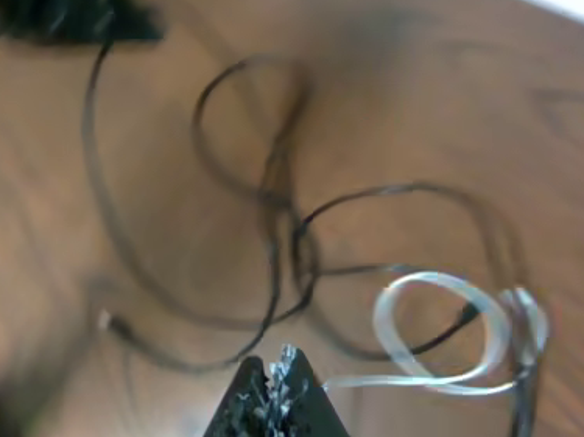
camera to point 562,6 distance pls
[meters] 0.551 meters.
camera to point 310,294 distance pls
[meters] 0.485 meters.
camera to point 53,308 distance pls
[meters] 0.548 meters.
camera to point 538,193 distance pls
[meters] 0.474 meters.
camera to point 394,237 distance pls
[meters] 0.489 meters.
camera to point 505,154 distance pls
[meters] 0.498 meters.
